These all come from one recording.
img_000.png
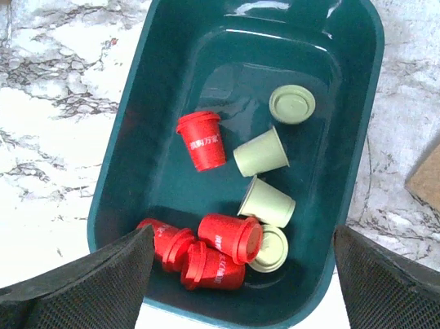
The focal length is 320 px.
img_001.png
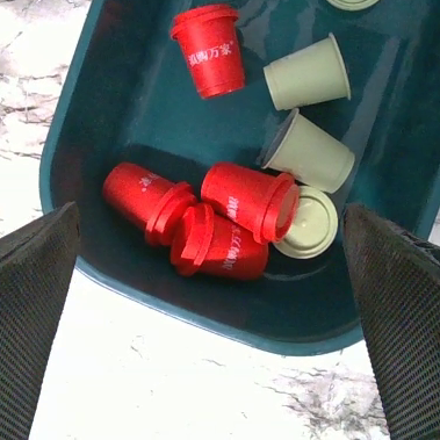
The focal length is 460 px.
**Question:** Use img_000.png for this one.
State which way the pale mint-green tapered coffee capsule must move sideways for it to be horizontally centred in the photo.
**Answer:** Left.

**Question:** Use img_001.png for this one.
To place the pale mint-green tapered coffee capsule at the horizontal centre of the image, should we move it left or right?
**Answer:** Left.

